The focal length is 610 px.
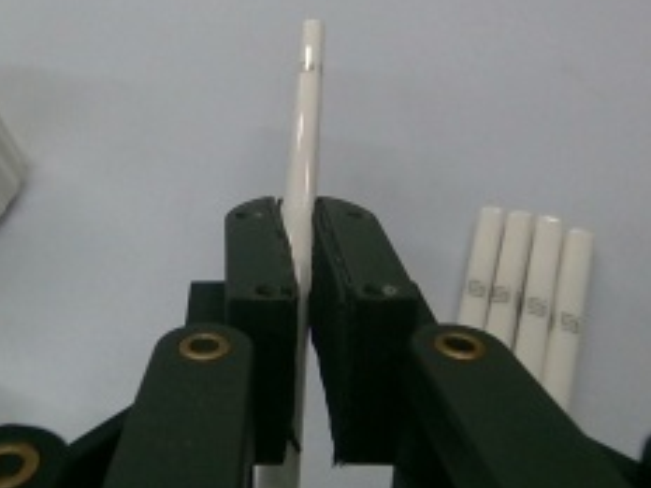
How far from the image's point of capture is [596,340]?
17.6 centimetres

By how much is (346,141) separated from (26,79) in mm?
148

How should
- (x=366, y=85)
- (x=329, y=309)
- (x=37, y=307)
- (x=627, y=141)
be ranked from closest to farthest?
(x=329, y=309) < (x=37, y=307) < (x=627, y=141) < (x=366, y=85)

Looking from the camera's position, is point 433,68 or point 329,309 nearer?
point 329,309

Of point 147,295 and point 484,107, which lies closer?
point 147,295

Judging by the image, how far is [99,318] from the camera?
18.6cm

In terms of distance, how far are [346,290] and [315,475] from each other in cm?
9.6

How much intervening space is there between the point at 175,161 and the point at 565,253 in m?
0.133

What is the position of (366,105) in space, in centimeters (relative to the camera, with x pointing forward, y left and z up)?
(23.1, -1.5, 5.2)

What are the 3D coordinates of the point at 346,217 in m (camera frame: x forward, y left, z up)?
(0.096, -0.003, 0.004)

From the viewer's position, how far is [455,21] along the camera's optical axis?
0.254 meters

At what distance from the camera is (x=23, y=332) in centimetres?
18.4

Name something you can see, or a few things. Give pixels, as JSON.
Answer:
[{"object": "white chopstick", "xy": [304, 141]}]

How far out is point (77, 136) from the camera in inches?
9.11

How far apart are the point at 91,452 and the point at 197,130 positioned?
0.181 m

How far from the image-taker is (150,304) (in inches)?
7.42

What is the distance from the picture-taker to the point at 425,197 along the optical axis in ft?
0.673

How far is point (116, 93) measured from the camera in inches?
9.60
